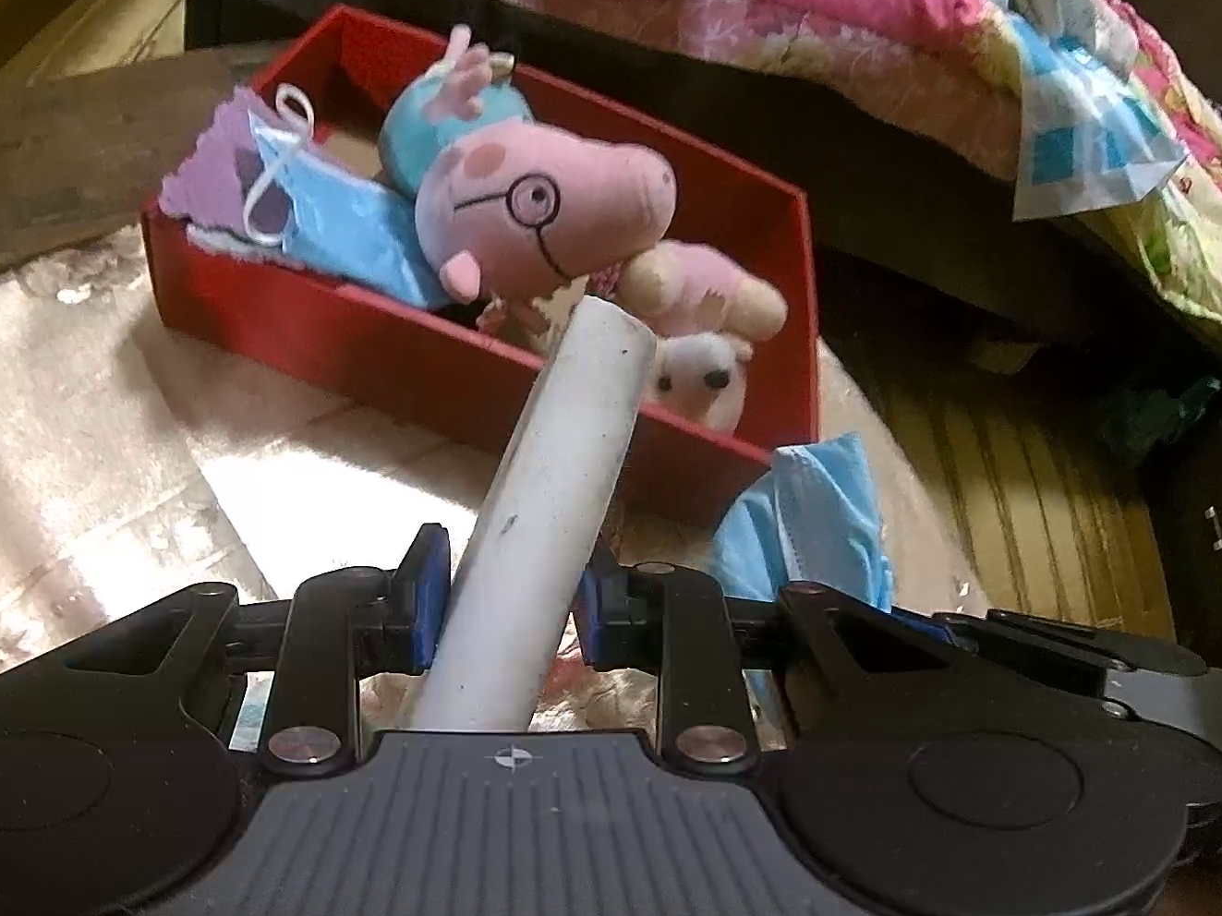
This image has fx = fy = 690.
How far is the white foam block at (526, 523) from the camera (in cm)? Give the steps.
Actual size ≈ 2.0 cm
Opposite edges: (481, 506), (591, 549)
Size in the image = √((591 − 481)² + (549 − 506)²) = 118 px
Depth = focal length × actual size ÷ size in the image = 690 × 2.0 ÷ 118 = 11.7 cm
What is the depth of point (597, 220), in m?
0.249
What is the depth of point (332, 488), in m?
0.267
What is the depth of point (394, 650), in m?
0.091
